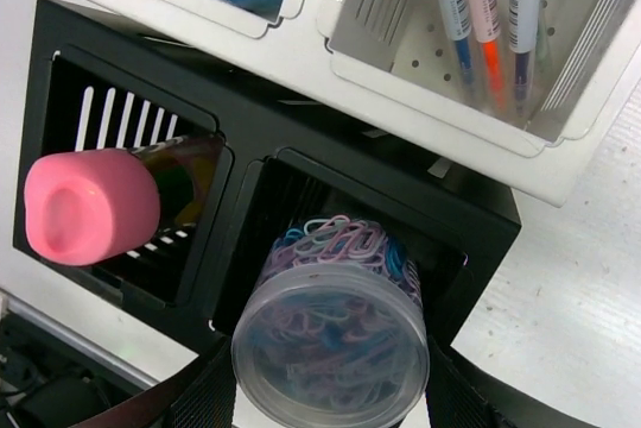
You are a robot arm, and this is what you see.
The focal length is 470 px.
Check whether the blue pen at (457, 14) lies right of the TCP.
[1] No [2] Yes
[2] Yes
Check whether the pink-capped small bottle lies right of the TCP.
[1] No [2] Yes
[1] No
Is the separation between the organiser at (343, 37) and the tool tip below 13 cm?
[1] No [2] Yes
[2] Yes
Depth to the pink-capped small bottle, please.
[1] 16.1 cm [2] 3.3 cm [3] 7.3 cm
[1] 16.1 cm
How far must I push the gripper forward so the fingertips line up with the blue pen at (457, 14)?
[1] 19.4 cm [2] 4.6 cm [3] 9.4 cm [4] 2.2 cm
[3] 9.4 cm
